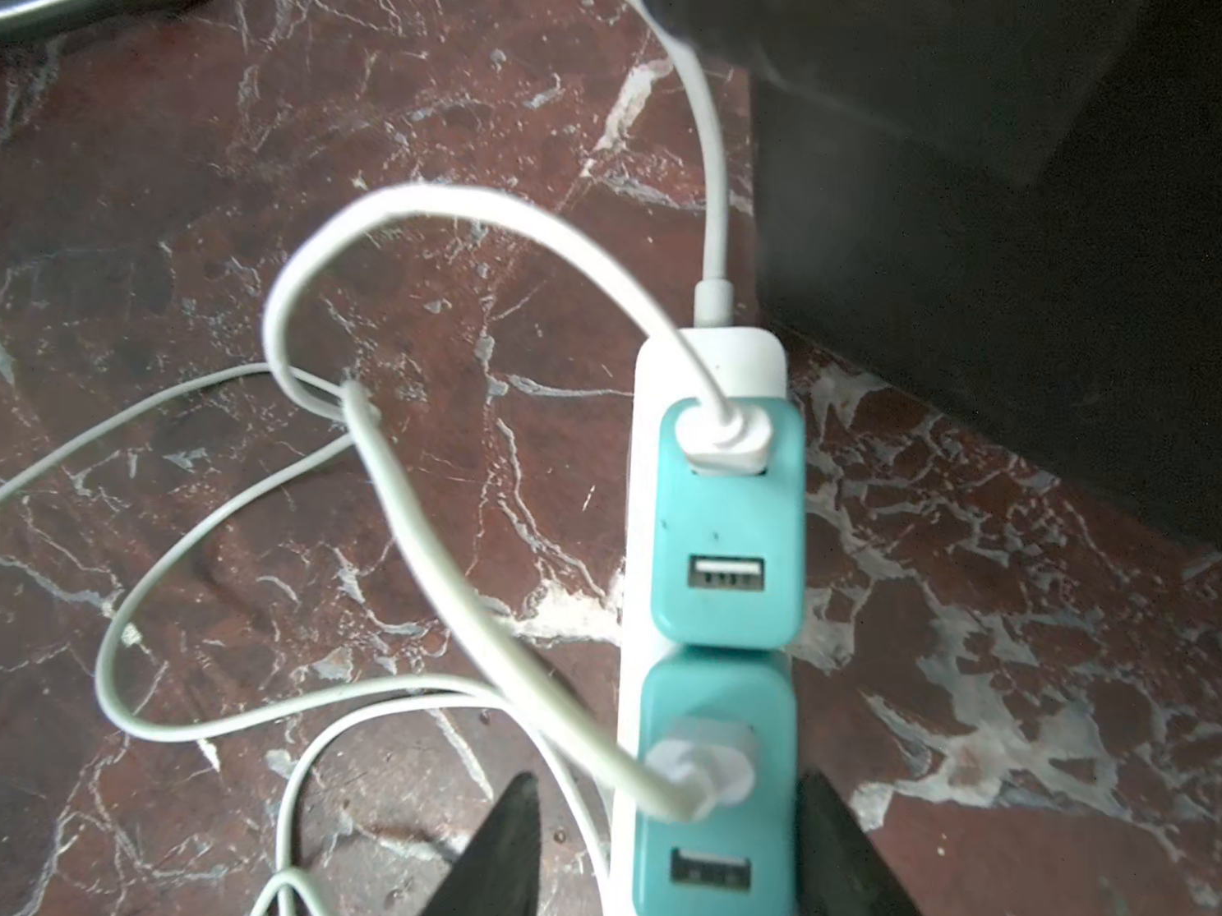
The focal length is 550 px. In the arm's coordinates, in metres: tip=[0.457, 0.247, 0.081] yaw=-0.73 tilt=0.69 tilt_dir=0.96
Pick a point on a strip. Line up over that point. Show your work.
Strip: pixel (729, 357)
Going straight down, the gripper lands at: (665, 801)
Gap right in the picture ≈ 0.014 m
Gap up in the picture ≈ 0.091 m
Picture right, in the arm's axes = (cos(yaw), sin(yaw)) = (cos(-0.73), sin(-0.73)) = (0.745, -0.667)
Picture up, in the arm's axes = (-sin(yaw), cos(yaw)) = (0.667, 0.745)
Move = gap right · picture right + gap up · picture up = 0.014 · (0.745, -0.667) + 0.091 · (0.667, 0.745) = (0.071, 0.058) m
Goal = tip + move = (0.457, 0.247) + (0.071, 0.058) = (0.528, 0.305) m
Length of the move = √(0.071² + 0.058²) = 0.092 m
Already lined up (within 0.02 m)? 0.092 ≥ 0.02, so no
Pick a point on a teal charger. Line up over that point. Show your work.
Teal charger: pixel (758, 820)
Going straight down, the gripper lands at: (665, 801)
Gap right in the picture ≈ 0.016 m
Gap up in the picture ≈ 0.001 m
Picture right, in the arm's axes = (cos(yaw), sin(yaw)) = (cos(-0.73), sin(-0.73)) = (0.745, -0.667)
Picture up, in the arm's axes = (-sin(yaw), cos(yaw)) = (0.667, 0.745)
Move = gap right · picture right + gap up · picture up = 0.016 · (0.745, -0.667) + 0.001 · (0.667, 0.745) = (0.013, -0.010) m
Goal = tip + move = (0.457, 0.247) + (0.013, -0.010) = (0.470, 0.237) m
Length of the move = √(0.013² + (-0.010)²) = 0.016 m
Already lined up (within 0.02 m)? 0.016 < 0.02, so yes
